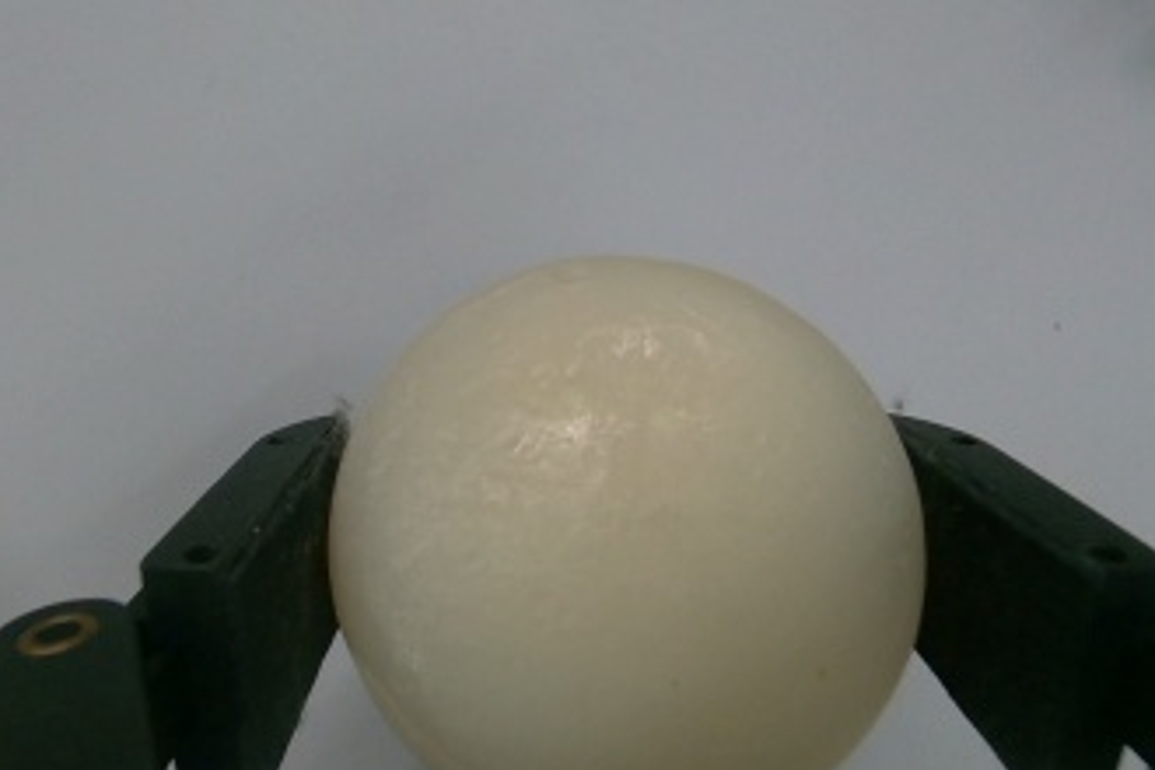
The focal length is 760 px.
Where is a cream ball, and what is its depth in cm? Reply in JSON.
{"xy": [628, 544], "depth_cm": 7.2}
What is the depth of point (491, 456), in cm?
7.5
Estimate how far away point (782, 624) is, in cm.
7.2
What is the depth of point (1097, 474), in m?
0.16
